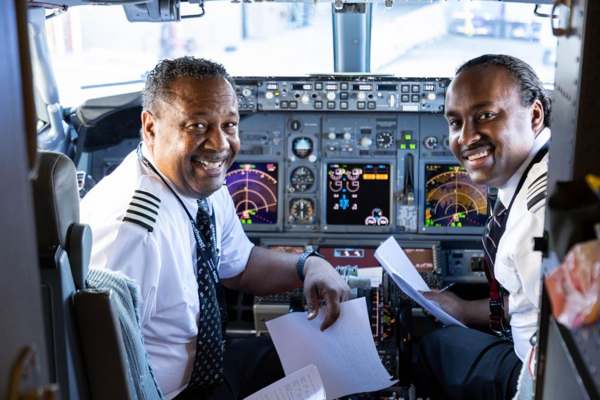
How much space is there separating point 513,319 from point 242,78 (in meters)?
1.87

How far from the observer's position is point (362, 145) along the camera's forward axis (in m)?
3.55

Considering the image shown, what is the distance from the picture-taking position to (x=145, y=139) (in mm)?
2326

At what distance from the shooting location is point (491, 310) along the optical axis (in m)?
2.36

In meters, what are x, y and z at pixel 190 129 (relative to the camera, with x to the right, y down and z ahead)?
(-0.38, -0.24, 2.27)

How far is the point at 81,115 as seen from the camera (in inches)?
136

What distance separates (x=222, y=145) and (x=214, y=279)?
0.46 metres

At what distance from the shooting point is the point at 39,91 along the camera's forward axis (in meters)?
3.33

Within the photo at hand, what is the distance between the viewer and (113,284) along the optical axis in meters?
1.58

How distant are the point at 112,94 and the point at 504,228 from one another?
2.16m

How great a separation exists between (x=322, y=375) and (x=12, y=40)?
66.1 inches

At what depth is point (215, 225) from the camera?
247 centimetres

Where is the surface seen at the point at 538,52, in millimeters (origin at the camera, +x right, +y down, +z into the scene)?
(1615, -997, 4504)

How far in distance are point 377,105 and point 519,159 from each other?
4.09ft

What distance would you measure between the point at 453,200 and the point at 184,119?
5.64 feet

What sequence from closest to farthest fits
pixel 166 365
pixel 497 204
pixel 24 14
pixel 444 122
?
pixel 24 14 < pixel 166 365 < pixel 497 204 < pixel 444 122

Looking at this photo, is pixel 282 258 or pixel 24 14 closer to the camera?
pixel 24 14

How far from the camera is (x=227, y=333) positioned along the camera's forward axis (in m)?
3.34

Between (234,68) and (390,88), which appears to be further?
(234,68)

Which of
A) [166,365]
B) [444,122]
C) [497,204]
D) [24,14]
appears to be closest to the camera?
[24,14]

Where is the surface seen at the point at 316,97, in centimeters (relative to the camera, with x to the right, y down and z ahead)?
(8, -53, 340)

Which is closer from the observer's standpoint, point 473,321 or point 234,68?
point 473,321

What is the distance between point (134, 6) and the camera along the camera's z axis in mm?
2840
